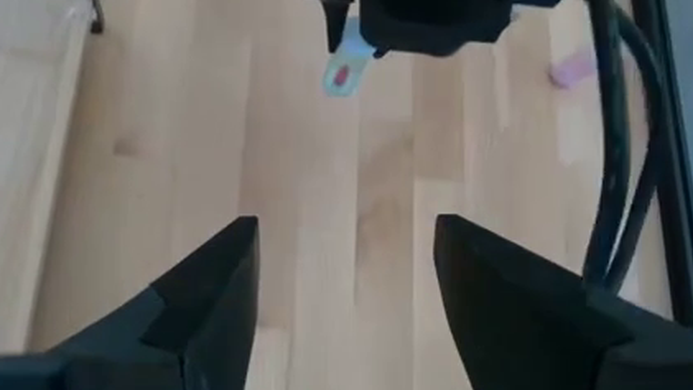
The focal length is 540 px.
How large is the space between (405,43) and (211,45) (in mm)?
234

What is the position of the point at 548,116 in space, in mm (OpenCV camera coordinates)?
(183, -73, 503)

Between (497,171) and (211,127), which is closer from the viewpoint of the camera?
(211,127)

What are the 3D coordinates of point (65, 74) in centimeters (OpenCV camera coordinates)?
(-18.6, -7.9, 33.2)

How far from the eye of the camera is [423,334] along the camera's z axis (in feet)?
1.401

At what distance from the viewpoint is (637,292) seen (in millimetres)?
496

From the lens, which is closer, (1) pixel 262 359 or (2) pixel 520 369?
(2) pixel 520 369

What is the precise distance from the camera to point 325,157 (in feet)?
1.402

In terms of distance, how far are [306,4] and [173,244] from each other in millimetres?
229

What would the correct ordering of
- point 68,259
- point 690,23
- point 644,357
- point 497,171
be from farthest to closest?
point 690,23
point 497,171
point 68,259
point 644,357

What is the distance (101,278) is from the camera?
1.180 ft

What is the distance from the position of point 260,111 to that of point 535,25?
28.4 centimetres

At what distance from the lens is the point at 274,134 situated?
418mm

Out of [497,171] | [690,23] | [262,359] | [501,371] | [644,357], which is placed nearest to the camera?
[644,357]

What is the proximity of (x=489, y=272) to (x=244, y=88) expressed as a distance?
0.359m

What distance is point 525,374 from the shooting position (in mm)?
79

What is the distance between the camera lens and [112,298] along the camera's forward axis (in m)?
0.360

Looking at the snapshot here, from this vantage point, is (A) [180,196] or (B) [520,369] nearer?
(B) [520,369]

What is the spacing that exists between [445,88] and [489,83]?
1.79 inches

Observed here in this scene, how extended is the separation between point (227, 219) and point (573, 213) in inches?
11.85

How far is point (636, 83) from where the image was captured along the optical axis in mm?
544

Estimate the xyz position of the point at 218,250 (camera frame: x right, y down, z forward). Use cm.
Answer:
(-2.1, 0.9, 8.8)

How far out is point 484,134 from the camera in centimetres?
47.8
